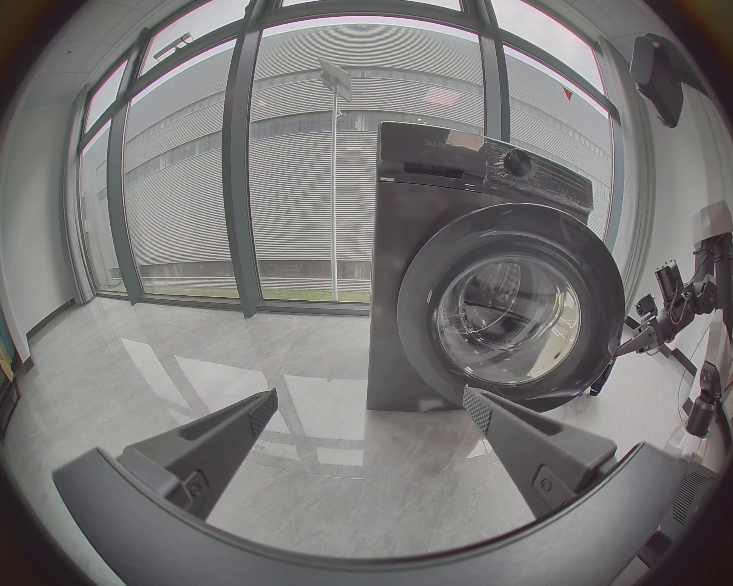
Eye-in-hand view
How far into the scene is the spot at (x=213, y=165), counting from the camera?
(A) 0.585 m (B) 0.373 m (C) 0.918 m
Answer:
C
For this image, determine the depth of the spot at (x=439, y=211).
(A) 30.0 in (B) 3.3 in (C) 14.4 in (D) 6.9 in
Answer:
C
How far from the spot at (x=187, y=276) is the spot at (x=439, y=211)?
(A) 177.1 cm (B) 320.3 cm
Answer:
A
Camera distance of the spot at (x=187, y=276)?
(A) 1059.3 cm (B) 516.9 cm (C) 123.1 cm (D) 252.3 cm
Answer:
C
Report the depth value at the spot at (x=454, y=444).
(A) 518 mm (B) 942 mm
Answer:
A
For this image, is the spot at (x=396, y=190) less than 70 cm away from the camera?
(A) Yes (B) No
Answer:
A
